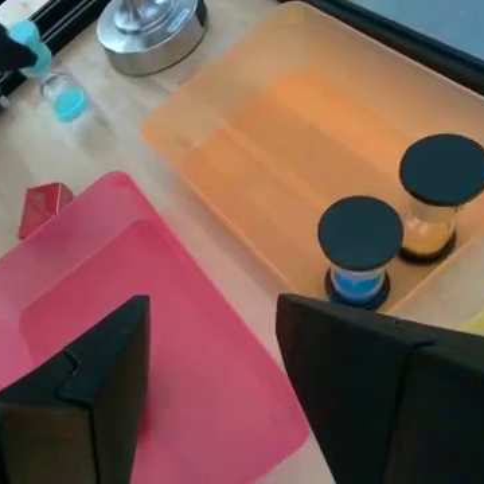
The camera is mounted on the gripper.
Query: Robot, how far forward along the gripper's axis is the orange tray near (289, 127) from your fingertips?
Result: The orange tray near (289, 127): 33.2 cm.
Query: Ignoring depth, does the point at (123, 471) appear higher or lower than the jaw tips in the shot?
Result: In the shot, the point at (123, 471) appears lower than the jaw tips.
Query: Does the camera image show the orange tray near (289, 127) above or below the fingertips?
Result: In the camera image, the orange tray near (289, 127) is above the fingertips.
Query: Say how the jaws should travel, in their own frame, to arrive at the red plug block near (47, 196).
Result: It's 14.7 cm to the left, 5.7 cm down and 33.7 cm forward in the gripper's frame.
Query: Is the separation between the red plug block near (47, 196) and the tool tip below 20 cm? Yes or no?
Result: No.
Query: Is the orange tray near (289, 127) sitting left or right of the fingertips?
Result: Should be right.
